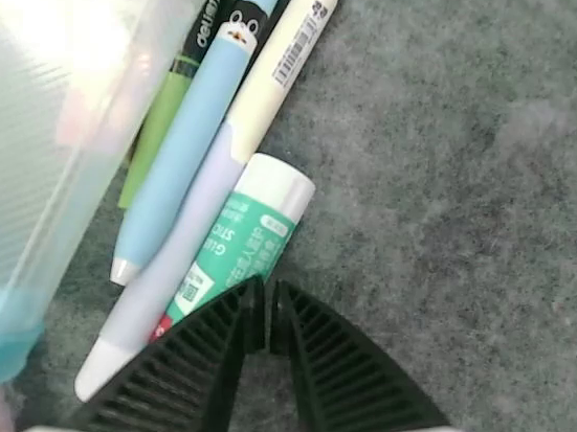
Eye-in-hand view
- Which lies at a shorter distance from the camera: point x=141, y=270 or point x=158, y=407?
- Of the two, point x=141, y=270 and point x=158, y=407, the one nearest the camera is point x=158, y=407.
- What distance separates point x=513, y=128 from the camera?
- The estimated depth of point x=513, y=128 from the camera is 150 mm.
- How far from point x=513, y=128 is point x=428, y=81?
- A string stretched from point x=428, y=81 to point x=513, y=128 would measure 31 mm.
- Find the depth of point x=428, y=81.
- Point x=428, y=81 appears at a camera distance of 148 mm.
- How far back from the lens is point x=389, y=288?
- Seen from the camera, point x=389, y=288 lies at a depth of 141 mm.
